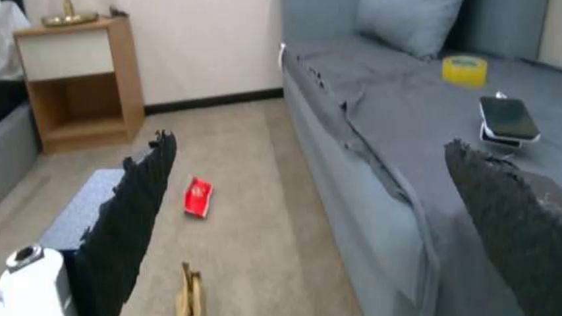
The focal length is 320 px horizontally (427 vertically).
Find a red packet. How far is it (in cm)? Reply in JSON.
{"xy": [198, 197], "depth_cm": 110.7}
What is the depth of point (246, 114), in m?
1.783
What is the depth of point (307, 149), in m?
1.204
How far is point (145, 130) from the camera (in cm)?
169.8
